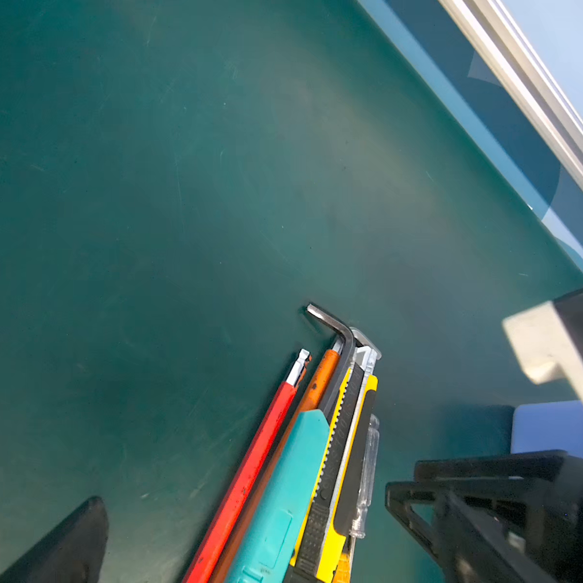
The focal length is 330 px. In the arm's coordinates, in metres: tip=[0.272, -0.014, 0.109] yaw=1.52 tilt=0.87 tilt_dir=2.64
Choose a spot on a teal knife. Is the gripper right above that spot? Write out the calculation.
Teal knife: at (282, 504)
Going straight down, the gripper lands at: (182, 460)
Offset right in the image ≈ 0.050 m
Offset up in the image ≈ -0.020 m
Image right, in the arm's axes = (cos(yaw), sin(yaw)) = (cos(1.52), sin(1.52)) = (0.051, 0.999)
Image up, in the arm's axes = (-sin(yaw), cos(yaw)) = (-0.999, 0.051)
Move = offset right × image right + offset up × image up = 0.050 × (0.051, 0.999) + (-0.020) × (-0.999, 0.051) = (0.023, 0.049) m
New position = tip + move = (0.272, -0.014) + (0.023, 0.049) = (0.295, 0.035) m
Length of the move = √(0.023² + 0.049²) = 0.054 m
Lined up (within 0.02 m)? 0.054 ≥ 0.02, so no
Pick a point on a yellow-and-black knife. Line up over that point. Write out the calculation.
Yellow-and-black knife: at (334, 454)
Going straight down, the gripper lands at: (182, 460)
Offset right in the image ≈ 0.086 m
Offset up in the image ≈ 0.000 m
Image right, in the arm's axes = (cos(yaw), sin(yaw)) = (cos(1.52), sin(1.52)) = (0.051, 0.999)
Image up, in the arm's axes = (-sin(yaw), cos(yaw)) = (-0.999, 0.051)
Move = offset right × image right + offset up × image up = 0.086 × (0.051, 0.999) + 0.000 × (-0.999, 0.051) = (0.004, 0.086) m
New position = tip + move = (0.272, -0.014) + (0.004, 0.086) = (0.276, 0.072) m
Length of the move = √(0.004² + 0.086²) = 0.086 m
Lined up before moving (within 0.02 m)? 0.086 ≥ 0.02, so no
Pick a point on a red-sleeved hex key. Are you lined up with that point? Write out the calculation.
Red-sleeved hex key: at (252, 474)
Going straight down, the gripper lands at: (182, 460)
Offset right in the image ≈ 0.039 m
Offset up in the image ≈ -0.008 m
Image right, in the arm's axes = (cos(yaw), sin(yaw)) = (cos(1.52), sin(1.52)) = (0.051, 0.999)
Image up, in the arm's axes = (-sin(yaw), cos(yaw)) = (-0.999, 0.051)
Move = offset right × image right + offset up × image up = 0.039 × (0.051, 0.999) + (-0.008) × (-0.999, 0.051) = (0.010, 0.039) m
New position = tip + move = (0.272, -0.014) + (0.010, 0.039) = (0.282, 0.025) m
Length of the move = √(0.010² + 0.039²) = 0.040 m
Lined up (within 0.02 m)? 0.040 ≥ 0.02, so no
